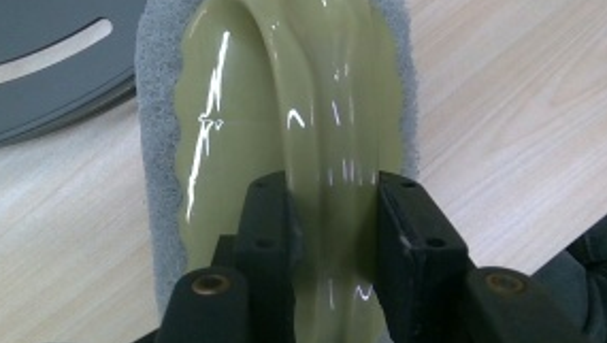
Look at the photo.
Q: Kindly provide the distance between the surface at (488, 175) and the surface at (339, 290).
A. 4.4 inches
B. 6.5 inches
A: B
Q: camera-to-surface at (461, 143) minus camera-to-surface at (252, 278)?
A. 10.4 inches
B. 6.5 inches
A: B
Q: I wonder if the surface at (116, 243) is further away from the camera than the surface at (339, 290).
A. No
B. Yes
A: B
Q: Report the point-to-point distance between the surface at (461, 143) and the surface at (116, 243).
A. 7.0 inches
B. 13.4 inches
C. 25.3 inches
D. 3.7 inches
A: A
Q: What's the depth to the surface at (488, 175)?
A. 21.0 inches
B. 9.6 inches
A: B
